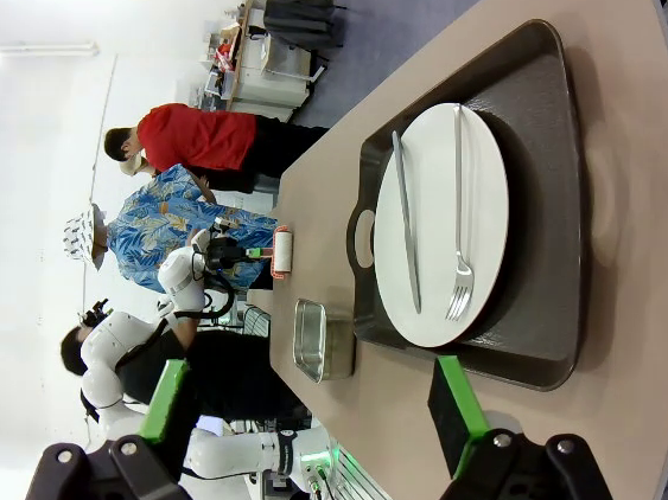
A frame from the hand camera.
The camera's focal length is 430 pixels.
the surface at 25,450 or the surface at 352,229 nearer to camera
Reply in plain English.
Looking at the surface at 25,450 and the surface at 352,229, what sits nearer the lens is the surface at 352,229.
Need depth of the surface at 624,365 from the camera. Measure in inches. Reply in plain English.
Relative to the camera, the surface at 624,365 sits at a depth of 9.3 in.
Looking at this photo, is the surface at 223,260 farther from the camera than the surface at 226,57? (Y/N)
N
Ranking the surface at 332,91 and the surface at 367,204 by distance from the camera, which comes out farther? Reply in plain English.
Between the surface at 332,91 and the surface at 367,204, the object deeper in the scene is the surface at 332,91.
